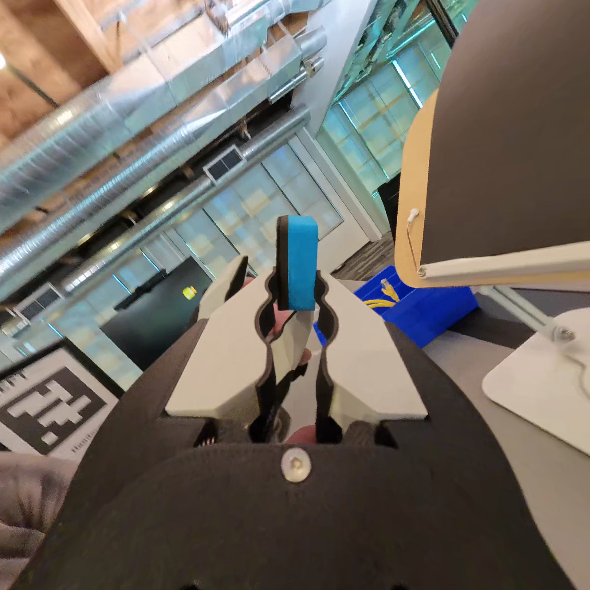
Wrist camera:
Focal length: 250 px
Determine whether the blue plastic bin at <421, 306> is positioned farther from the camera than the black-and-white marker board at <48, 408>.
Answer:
no
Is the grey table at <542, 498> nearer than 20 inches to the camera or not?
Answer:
yes
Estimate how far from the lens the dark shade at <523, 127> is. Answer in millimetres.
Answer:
194
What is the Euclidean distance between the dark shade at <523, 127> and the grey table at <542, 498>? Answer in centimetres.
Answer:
29.6
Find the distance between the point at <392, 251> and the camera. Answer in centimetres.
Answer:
390.9
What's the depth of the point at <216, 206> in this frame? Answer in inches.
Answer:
196.8
